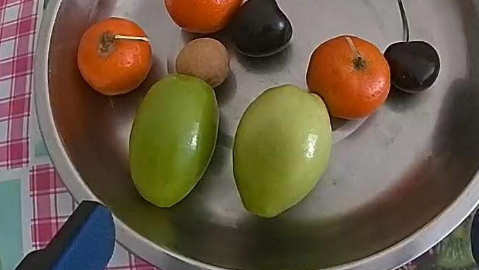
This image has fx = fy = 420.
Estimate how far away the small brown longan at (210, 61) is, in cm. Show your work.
Actual span ≈ 2.6 cm
Edge pixels: (180, 50), (231, 70)
Span in the image = sqrt((231 - 180)^2 + (70 - 50)^2) = 55 px
Distance = focal length * actual span / span in the image = 420 * 2.6 / 55 = 19.9 cm
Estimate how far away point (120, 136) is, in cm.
19.3
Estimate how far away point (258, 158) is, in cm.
16.2
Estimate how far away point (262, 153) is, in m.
0.162
